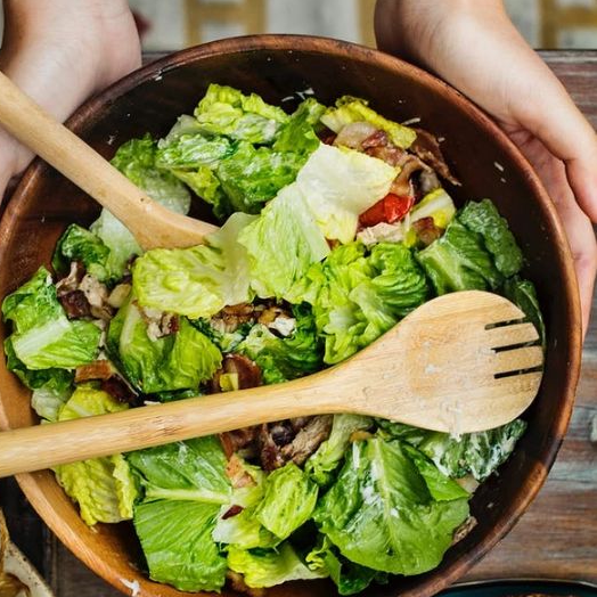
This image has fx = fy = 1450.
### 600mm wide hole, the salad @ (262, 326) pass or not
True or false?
true

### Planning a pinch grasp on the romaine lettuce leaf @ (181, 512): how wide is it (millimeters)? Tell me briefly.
I'd estimate 47mm.

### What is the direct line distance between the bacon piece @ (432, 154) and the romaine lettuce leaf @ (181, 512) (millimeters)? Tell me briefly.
They're about 216mm apart.

